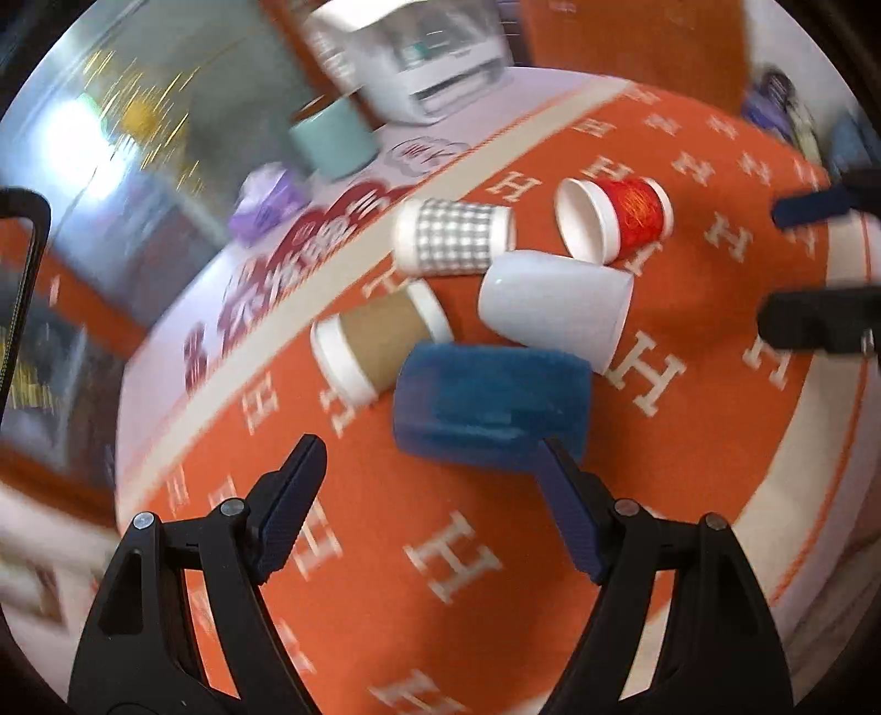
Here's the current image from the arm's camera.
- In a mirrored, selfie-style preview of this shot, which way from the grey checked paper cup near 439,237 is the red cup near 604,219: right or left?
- Left.
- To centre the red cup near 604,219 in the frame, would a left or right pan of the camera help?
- Right.
